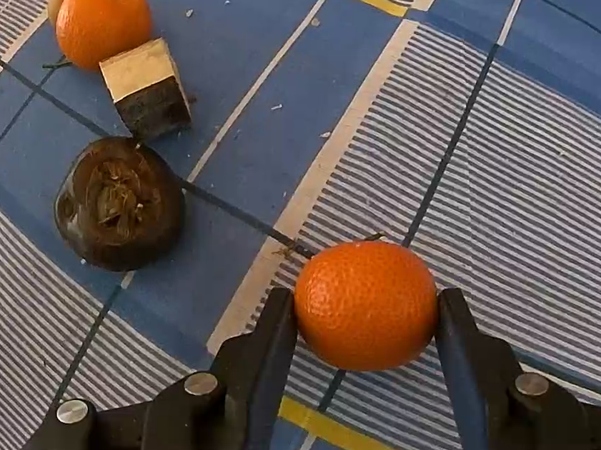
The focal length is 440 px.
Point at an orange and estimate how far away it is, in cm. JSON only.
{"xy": [365, 304], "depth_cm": 10.0}
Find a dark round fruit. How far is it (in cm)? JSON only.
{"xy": [121, 203], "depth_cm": 11.9}
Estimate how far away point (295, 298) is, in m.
0.110
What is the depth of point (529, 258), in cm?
14.4
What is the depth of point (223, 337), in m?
0.127
